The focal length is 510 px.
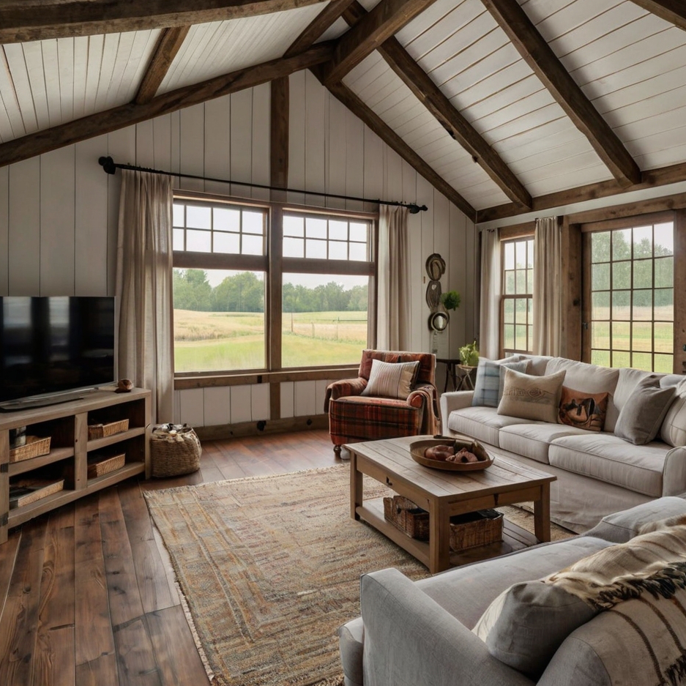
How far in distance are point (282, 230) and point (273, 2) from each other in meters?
3.03

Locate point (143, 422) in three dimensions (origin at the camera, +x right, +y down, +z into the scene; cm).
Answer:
(-154, 61, 393)

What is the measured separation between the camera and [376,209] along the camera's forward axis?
590 cm

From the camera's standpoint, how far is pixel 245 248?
17.2 ft

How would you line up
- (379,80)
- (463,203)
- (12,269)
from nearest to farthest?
(12,269), (379,80), (463,203)

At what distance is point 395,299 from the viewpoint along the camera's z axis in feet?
19.3

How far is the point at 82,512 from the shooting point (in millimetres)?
3275

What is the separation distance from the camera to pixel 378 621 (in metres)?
1.23

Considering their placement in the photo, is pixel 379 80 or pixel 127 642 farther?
pixel 379 80

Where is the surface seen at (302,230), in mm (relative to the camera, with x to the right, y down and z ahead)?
(-447, -1221, 5556)

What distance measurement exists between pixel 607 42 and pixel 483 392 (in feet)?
9.08

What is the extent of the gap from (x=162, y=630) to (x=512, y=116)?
16.2ft

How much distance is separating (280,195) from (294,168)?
360 millimetres

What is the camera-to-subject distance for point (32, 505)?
3.06 meters

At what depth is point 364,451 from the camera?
294 cm

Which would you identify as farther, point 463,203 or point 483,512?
point 463,203

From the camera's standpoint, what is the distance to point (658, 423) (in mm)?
2945

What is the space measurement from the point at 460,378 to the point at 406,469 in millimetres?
3873

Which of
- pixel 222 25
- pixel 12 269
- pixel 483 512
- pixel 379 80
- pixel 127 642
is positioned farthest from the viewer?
pixel 379 80

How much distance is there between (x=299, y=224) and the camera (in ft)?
18.2

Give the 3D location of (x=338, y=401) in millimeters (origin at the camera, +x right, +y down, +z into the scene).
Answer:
(-38, 509, 4439)

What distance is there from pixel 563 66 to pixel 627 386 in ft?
8.70

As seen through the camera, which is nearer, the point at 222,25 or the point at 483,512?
the point at 483,512
